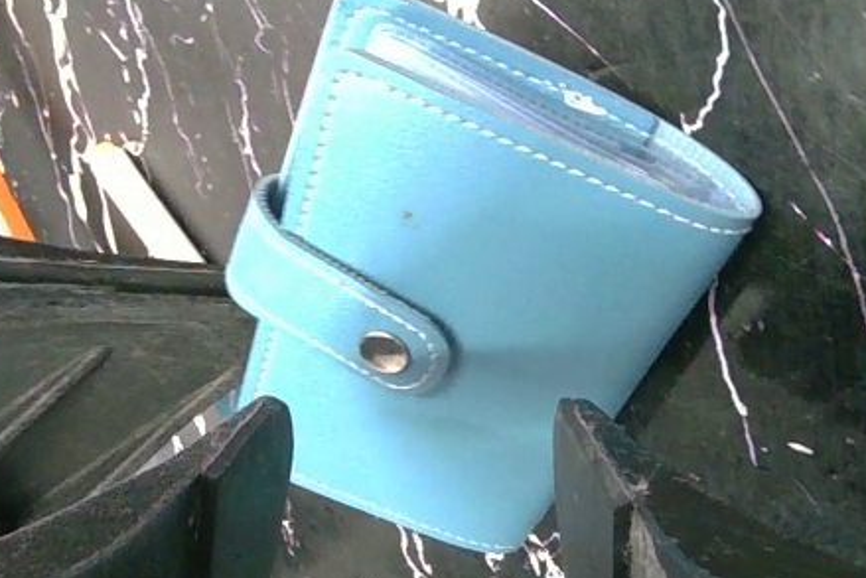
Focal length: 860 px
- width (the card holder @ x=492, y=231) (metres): 0.078
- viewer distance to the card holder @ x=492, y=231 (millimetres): 142
